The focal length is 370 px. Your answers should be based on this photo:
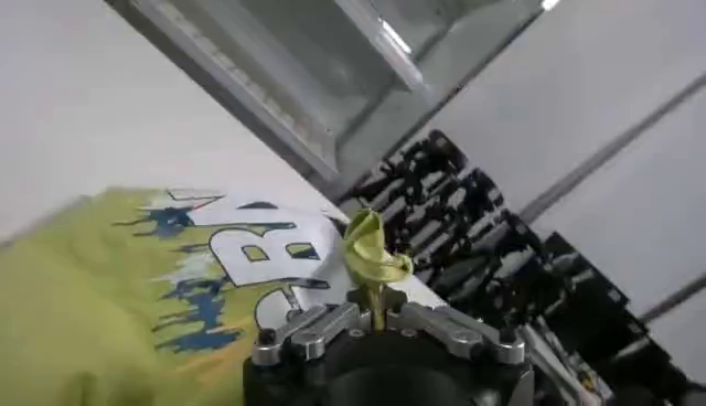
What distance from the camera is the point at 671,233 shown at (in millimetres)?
2150

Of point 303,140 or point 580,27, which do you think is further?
point 580,27

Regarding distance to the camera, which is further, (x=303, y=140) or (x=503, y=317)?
(x=503, y=317)

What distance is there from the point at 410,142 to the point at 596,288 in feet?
3.504

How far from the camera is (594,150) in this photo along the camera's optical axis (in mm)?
1854

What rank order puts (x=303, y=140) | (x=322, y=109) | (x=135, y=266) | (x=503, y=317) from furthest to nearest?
(x=503, y=317) > (x=322, y=109) > (x=303, y=140) > (x=135, y=266)

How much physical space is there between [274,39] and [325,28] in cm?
18.3

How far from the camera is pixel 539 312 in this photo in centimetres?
147.2

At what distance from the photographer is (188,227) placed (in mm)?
289

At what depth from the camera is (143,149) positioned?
12.95 inches

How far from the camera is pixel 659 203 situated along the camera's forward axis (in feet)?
6.706

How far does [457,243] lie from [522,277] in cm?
32.5

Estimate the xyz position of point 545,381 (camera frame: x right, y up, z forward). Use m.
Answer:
(0.799, -0.724, 1.507)

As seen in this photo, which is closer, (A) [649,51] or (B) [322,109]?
(B) [322,109]

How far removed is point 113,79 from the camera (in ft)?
1.217

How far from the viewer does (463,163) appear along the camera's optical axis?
3.847ft

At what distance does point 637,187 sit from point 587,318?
0.865 m

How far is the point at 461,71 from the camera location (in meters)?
0.969

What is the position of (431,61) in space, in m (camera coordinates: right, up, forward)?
(0.266, 0.502, 1.243)

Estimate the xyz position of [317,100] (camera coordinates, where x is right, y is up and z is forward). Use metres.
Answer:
(-0.138, 0.398, 1.356)

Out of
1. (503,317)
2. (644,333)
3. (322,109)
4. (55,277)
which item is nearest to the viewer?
(55,277)

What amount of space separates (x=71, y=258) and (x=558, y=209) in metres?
2.191

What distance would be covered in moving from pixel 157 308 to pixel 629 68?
2.160 meters
